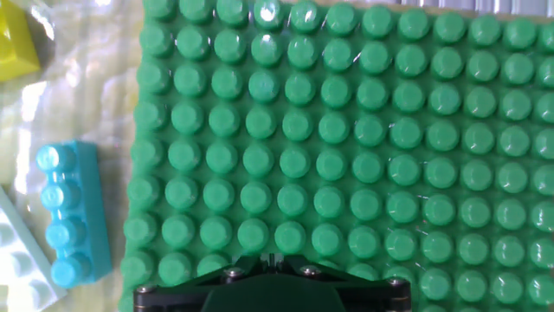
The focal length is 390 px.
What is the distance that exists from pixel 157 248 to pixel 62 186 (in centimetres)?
9.6

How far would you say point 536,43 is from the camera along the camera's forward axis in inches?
13.84

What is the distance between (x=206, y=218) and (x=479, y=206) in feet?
0.773

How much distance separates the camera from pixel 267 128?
0.334m

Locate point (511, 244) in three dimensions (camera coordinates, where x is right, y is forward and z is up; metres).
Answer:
(0.199, 0.338, -0.079)

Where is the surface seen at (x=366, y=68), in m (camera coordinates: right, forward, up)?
(0.076, 0.340, 0.073)

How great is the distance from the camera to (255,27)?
1.133 ft

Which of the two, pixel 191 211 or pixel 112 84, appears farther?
pixel 112 84

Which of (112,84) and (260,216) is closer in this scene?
(260,216)

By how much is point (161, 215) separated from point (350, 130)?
0.179 metres

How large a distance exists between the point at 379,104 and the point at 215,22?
0.526ft

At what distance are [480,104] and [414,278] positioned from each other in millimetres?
161

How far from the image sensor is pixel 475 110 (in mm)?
340

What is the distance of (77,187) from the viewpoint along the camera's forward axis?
348mm

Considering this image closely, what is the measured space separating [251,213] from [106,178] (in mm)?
159

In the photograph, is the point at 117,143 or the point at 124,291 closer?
the point at 124,291

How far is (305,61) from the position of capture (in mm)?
339

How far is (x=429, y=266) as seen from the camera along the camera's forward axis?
0.340 metres

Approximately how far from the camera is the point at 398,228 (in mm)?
338

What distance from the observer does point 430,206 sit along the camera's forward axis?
336 millimetres

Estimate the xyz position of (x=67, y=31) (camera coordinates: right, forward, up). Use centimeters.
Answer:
(-21.3, 39.3, 12.1)
